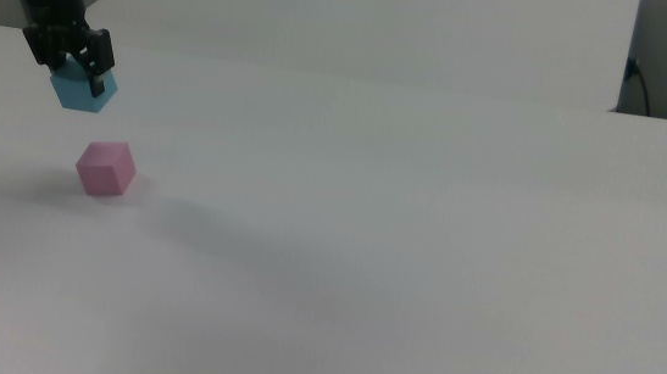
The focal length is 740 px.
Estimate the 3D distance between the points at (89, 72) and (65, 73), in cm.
7.3
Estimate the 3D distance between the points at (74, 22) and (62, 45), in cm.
5.2
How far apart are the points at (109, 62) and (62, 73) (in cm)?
9.4
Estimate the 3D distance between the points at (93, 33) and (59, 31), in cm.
5.6
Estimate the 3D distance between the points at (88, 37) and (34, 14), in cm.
7.7
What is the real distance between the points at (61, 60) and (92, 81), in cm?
7.2
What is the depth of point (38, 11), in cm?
99.9
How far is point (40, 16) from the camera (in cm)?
100.2
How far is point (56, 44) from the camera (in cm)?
105.5
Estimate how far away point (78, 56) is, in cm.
103.8
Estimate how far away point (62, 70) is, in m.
1.10
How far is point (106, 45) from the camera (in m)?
1.03
